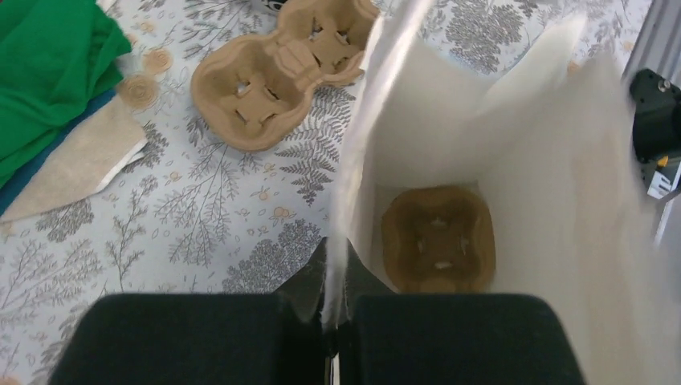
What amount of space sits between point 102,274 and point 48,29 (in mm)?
227

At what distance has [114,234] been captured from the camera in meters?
0.353

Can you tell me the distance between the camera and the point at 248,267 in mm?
372

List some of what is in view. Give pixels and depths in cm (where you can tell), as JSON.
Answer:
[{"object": "brown pulp tray", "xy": [438, 240]}, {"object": "beige napkin", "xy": [72, 160], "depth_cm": 32.3}, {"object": "green cloth", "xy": [49, 72], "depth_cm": 28.6}]

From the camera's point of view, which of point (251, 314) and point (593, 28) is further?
point (593, 28)

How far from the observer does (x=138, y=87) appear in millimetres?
373

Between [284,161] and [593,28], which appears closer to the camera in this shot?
[284,161]

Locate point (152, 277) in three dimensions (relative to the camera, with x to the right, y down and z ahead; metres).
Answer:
(-0.197, 0.085, 0.355)

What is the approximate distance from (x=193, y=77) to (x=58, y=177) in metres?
0.161

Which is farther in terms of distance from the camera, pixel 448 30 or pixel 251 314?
pixel 448 30

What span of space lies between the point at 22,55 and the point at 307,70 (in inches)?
9.32

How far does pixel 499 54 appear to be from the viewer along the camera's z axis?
453mm

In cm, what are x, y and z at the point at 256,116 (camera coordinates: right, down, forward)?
(-9.4, -8.7, 37.9)

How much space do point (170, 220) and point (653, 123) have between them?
58.9cm

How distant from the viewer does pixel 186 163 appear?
37.3 centimetres

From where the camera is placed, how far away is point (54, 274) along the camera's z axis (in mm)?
340

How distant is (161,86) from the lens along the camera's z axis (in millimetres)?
377

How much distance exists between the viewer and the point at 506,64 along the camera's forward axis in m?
0.454
